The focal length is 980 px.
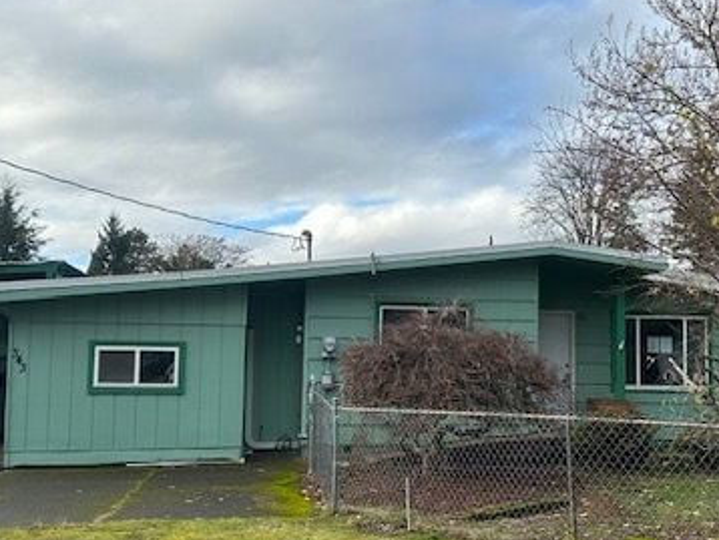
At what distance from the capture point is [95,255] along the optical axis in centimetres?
4964

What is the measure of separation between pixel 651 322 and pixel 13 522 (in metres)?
10.4

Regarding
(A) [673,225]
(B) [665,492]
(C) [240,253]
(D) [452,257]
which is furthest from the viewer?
(C) [240,253]

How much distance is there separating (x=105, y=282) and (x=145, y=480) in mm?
3204

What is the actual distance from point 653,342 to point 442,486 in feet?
22.8

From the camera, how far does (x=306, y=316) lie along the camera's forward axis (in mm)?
14930

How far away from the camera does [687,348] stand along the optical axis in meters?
14.7

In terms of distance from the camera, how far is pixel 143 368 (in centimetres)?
1472

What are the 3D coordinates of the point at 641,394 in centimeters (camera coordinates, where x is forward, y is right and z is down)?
(1548, 459, 203)

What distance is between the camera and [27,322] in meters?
14.5

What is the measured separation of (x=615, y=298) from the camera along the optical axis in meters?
15.4

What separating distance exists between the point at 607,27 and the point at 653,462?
5.52m

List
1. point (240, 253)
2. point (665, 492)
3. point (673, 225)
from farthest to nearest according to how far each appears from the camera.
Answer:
point (240, 253) → point (665, 492) → point (673, 225)

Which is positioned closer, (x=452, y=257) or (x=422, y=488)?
(x=422, y=488)

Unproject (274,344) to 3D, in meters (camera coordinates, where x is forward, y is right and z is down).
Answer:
(15.94, -1.36, 1.20)

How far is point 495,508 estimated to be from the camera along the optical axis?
892 cm

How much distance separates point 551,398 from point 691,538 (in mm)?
4446

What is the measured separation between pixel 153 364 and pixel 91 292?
4.54 feet

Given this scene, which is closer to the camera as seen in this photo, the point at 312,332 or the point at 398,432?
the point at 398,432

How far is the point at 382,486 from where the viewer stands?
10441 millimetres

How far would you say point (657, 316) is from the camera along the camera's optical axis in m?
15.7

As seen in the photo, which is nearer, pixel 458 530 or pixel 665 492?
pixel 458 530

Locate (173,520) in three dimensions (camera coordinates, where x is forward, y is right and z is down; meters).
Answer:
(9.15, -1.70, 2.31)
